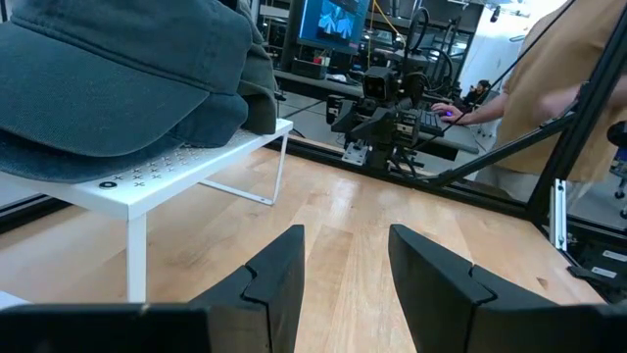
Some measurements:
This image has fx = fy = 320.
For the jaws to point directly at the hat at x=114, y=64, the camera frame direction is up.
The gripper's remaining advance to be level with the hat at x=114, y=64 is 12 cm.
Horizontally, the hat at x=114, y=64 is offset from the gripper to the left.
